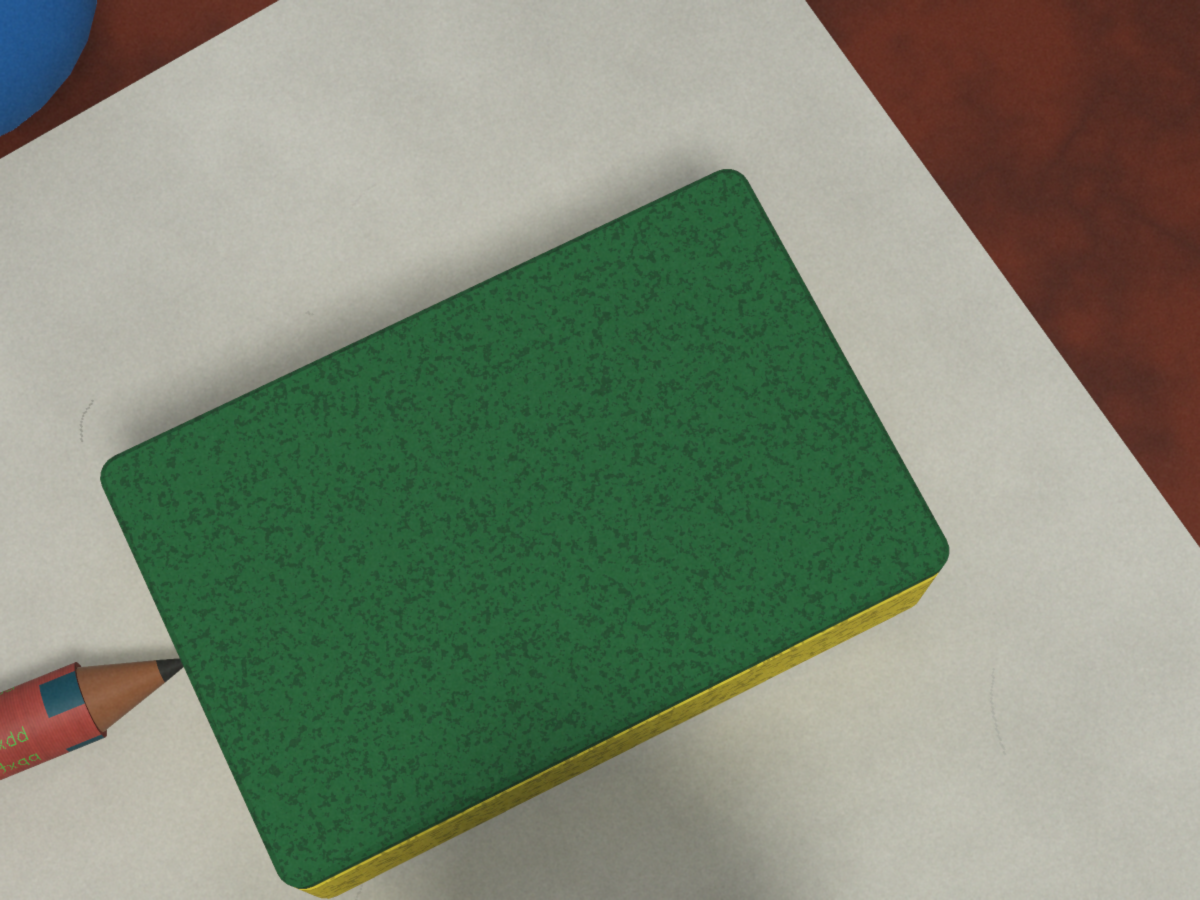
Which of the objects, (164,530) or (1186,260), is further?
(1186,260)

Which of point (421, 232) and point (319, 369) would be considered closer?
point (319, 369)

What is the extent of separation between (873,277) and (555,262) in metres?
0.065

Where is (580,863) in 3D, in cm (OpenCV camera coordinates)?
(-0.3, 6.7, 35.2)

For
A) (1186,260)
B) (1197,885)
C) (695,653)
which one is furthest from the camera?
(1186,260)

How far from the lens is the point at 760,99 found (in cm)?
38.6

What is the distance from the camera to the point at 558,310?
1.118 ft

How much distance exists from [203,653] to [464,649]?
0.130 feet

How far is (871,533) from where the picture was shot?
33.1cm

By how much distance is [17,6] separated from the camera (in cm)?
34.1

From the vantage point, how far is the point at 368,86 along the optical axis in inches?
15.24

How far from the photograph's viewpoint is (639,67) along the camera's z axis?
1.272 ft

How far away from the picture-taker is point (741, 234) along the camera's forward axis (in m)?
0.344

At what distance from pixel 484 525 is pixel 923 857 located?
91mm

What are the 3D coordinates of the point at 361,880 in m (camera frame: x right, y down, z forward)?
(-0.038, 0.069, 0.345)

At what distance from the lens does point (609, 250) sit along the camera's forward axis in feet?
1.126

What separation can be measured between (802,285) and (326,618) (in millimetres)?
91

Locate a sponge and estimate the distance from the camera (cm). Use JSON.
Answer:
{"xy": [522, 532], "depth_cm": 33.2}
